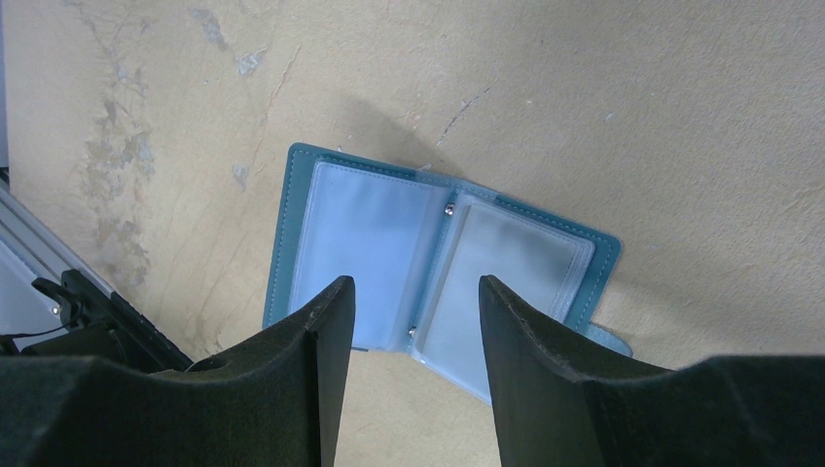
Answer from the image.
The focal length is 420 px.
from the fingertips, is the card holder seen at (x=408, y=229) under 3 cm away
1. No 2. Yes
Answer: 1
